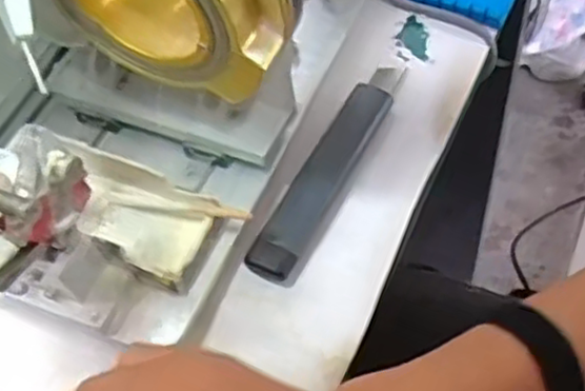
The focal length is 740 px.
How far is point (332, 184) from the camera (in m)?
0.44
